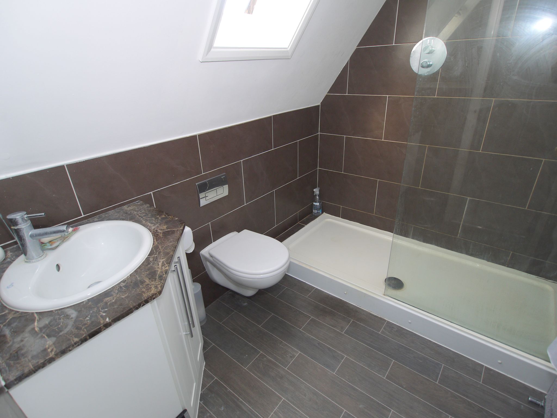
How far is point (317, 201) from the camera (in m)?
2.568
